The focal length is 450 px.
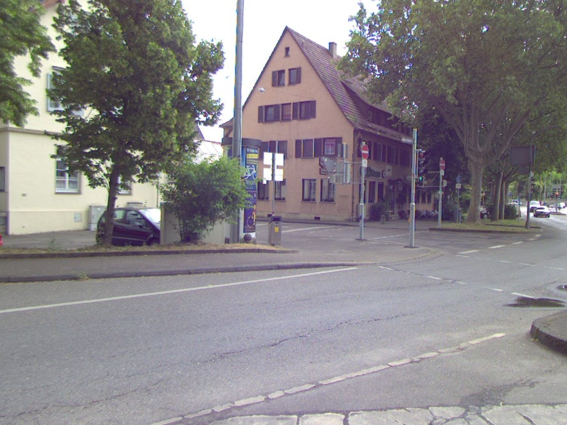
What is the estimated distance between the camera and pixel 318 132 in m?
33.6

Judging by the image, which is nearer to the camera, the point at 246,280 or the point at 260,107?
the point at 246,280

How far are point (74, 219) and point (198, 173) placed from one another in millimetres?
13661

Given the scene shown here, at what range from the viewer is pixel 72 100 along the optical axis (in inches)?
437

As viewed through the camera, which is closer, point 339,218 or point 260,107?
point 339,218

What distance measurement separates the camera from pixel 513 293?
7.76m

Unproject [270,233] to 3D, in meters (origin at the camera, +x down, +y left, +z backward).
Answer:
(0.61, 0.40, -14.14)

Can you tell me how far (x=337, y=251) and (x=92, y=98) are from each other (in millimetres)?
7239

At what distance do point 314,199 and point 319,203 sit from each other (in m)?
0.54

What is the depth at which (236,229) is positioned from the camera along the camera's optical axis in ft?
60.1

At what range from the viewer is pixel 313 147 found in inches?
1333

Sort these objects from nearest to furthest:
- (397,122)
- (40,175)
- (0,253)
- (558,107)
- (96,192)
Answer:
(0,253), (40,175), (96,192), (558,107), (397,122)

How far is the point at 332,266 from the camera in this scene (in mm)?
10282

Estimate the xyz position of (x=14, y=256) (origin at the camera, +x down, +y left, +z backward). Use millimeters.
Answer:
(845, 5386, -9380)

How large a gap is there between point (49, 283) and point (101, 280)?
0.81 m

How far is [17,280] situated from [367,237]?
44.2ft

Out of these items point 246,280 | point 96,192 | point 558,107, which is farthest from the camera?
point 558,107

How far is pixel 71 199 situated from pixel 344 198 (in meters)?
17.7

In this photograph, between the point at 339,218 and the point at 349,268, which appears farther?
the point at 339,218

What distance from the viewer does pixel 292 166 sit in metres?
35.0

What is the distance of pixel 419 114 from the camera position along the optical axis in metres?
33.1

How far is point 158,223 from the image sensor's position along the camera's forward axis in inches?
548

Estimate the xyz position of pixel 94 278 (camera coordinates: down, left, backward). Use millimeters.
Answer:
(1102, 3264, -8057)
